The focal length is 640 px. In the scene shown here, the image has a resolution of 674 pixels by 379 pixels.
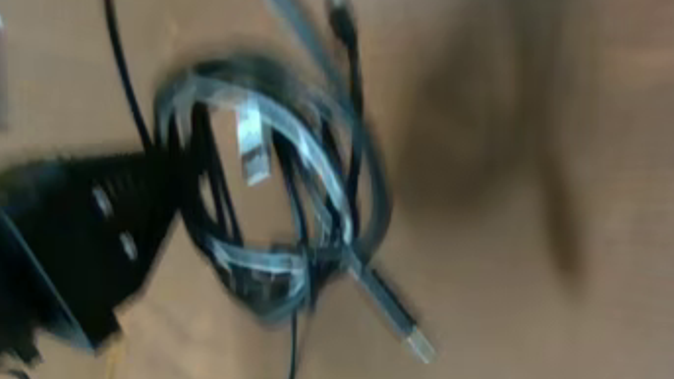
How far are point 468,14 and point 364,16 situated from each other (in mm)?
114

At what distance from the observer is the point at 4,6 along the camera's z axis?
849 millimetres

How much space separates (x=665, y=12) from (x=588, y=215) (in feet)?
0.254

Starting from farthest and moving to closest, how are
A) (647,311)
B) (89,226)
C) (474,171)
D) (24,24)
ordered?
(24,24), (474,171), (89,226), (647,311)

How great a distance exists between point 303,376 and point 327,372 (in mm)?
33

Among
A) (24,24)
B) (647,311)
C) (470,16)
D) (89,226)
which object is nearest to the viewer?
(647,311)

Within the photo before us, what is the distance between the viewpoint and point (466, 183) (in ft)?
1.017

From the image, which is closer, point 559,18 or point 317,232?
point 317,232

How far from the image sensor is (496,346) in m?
0.272

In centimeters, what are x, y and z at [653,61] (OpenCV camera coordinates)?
(11.5, -4.6, 23.3)

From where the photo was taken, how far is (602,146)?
24.6 cm

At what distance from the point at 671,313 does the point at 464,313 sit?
0.335 feet

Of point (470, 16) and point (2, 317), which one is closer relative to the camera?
point (2, 317)

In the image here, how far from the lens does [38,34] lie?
86.9 centimetres

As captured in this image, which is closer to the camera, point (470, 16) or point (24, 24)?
point (470, 16)

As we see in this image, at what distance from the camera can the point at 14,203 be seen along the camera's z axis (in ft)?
0.694

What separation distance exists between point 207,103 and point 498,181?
0.133 meters

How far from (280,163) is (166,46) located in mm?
765

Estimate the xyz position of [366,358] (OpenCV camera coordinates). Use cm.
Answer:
(1.7, 9.7, 35.7)

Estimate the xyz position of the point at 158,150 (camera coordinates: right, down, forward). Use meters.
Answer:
(-0.078, -0.017, 0.283)

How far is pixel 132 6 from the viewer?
92.6 cm

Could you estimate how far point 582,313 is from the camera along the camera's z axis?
0.237 meters

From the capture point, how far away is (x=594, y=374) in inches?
8.93
